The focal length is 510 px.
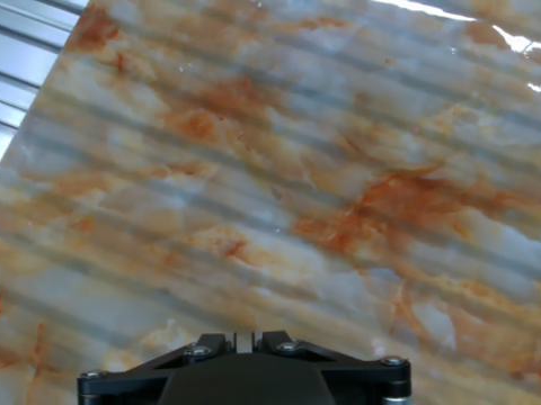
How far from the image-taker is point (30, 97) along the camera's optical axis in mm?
419

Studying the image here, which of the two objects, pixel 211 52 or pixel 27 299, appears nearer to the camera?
pixel 27 299

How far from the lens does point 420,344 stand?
380mm

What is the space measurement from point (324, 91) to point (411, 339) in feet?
0.683

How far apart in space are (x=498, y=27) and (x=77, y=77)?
360mm

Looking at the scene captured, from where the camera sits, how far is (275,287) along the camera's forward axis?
38.7 cm

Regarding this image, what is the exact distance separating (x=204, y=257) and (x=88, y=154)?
0.127 meters

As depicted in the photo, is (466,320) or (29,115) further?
(29,115)

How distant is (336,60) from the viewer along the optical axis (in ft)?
1.429

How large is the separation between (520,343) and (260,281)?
196 mm

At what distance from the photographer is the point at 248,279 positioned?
15.26 inches

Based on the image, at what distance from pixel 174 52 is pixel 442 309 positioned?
0.300 meters

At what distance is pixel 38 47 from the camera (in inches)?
16.94

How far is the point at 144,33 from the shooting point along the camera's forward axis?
43.6cm

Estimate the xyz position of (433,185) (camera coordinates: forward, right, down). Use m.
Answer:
(0.411, 0.129, -0.014)

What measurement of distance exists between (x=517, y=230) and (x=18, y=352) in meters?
0.389

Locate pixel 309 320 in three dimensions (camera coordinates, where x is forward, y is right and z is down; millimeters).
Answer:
(382, 29, 88)

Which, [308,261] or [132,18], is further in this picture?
[132,18]

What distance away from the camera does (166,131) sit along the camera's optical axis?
415mm

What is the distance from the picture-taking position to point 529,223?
0.406 metres

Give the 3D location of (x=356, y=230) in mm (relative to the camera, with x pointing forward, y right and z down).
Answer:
(400, 67, 22)
